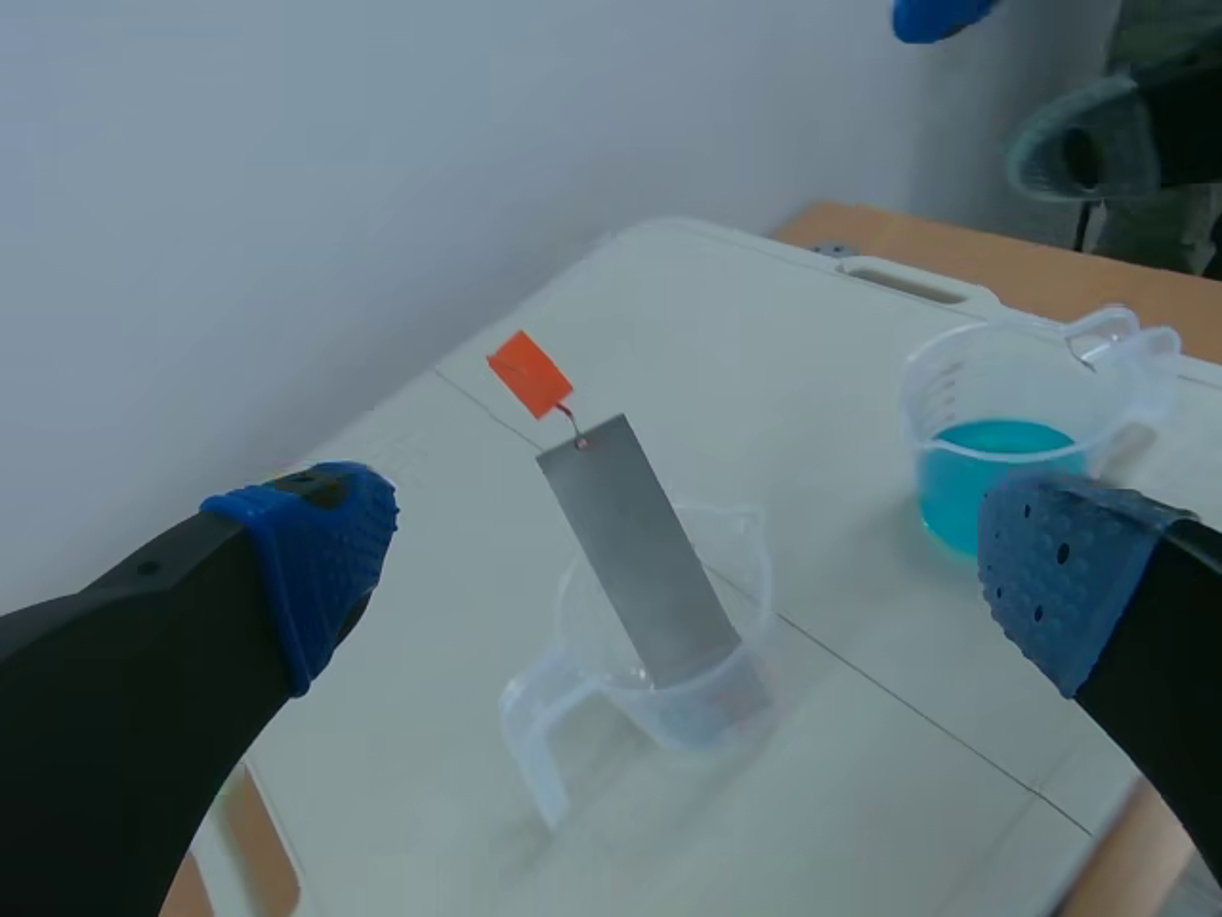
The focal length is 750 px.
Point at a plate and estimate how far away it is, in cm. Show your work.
Location: (640, 564)
Edges: (596, 576), (682, 531)
Span in the image = √((682 − 596)² + (576 − 531)²) = 97 px
Actual span ≈ 4.4 cm
Depth = focal length × actual span ÷ span in the image = 750 × 4.4 ÷ 97 = 34.0 cm
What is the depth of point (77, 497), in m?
0.616
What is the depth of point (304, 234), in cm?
64.3
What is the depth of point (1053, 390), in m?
0.369
